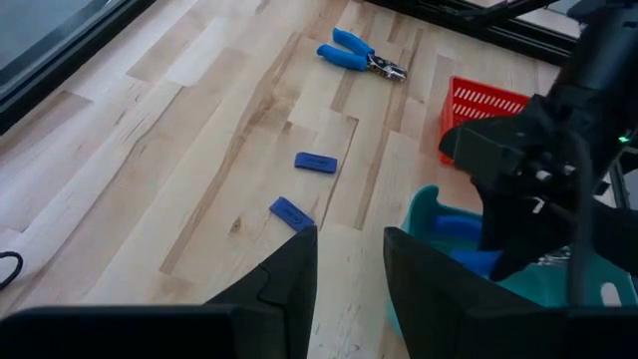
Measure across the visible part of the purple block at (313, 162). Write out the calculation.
True span ≈ 4.9 cm
Opposite edges: (295, 159), (336, 166)
Span in pixels = √((336 - 295)² + (166 - 159)²) = 42 px
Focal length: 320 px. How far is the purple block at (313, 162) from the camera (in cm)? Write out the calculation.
Depth = focal length · true span / span in pixels = 320 · 4.9 / 42 = 37.3 cm
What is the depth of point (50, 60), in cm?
39.0
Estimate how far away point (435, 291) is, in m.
0.068
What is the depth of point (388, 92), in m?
0.471
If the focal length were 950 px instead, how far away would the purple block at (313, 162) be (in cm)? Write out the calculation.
Depth = focal length · true span / span in pixels = 950 · 4.9 / 42 = 110.8 cm
